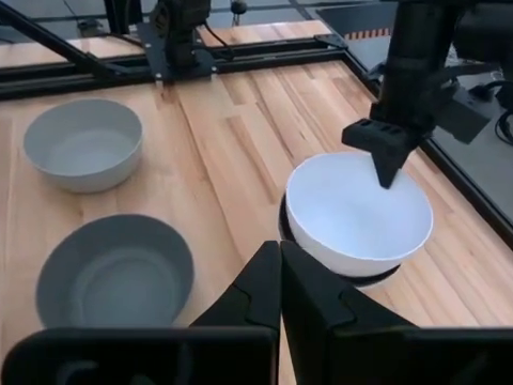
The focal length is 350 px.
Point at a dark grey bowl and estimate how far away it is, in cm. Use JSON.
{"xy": [117, 276], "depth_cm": 42.0}
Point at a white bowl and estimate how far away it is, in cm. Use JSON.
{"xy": [361, 225], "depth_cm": 45.2}
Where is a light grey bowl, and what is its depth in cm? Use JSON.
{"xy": [83, 137], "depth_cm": 55.0}
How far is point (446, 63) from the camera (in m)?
0.342
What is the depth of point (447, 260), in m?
0.491
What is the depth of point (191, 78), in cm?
68.0
